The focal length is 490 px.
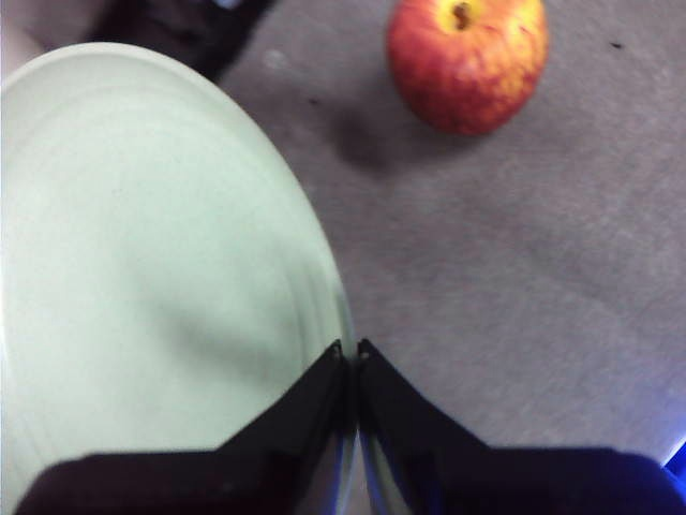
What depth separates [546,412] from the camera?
0.23m

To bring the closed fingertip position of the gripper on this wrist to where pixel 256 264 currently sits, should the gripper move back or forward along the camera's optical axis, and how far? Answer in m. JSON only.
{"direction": "forward", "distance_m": 0.037}

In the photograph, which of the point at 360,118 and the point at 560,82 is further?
the point at 360,118

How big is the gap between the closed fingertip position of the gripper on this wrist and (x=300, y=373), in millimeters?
41

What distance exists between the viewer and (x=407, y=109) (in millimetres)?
289

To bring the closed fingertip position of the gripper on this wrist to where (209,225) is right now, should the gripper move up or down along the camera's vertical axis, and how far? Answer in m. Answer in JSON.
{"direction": "up", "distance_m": 0.041}

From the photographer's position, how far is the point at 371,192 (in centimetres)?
28.6

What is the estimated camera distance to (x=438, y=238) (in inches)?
10.50

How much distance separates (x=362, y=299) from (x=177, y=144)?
145 millimetres

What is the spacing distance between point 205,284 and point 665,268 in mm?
206

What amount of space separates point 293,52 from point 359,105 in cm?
7.0

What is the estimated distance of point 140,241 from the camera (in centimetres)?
17.8

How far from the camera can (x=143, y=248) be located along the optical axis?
178mm

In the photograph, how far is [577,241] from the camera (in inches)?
9.61

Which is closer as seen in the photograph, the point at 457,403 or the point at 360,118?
the point at 457,403

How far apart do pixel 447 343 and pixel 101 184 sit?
0.18 m

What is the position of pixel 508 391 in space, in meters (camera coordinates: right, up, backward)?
(0.078, -0.066, -0.242)

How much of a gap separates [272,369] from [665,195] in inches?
7.92

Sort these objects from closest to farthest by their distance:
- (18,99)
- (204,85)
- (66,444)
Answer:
1. (204,85)
2. (18,99)
3. (66,444)

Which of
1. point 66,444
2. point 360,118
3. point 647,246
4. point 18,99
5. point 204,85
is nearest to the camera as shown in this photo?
point 204,85

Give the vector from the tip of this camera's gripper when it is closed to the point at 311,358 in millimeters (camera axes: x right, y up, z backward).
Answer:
(-14, -3, -33)

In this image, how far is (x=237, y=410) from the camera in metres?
0.17

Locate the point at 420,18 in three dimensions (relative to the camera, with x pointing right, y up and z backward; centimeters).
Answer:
(3.1, 10.7, -22.0)

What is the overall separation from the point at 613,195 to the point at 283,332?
181mm

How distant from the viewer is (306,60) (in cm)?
32.5

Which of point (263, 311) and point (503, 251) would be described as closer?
point (263, 311)

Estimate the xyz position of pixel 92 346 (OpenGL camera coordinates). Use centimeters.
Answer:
(-10.2, -3.5, -19.4)
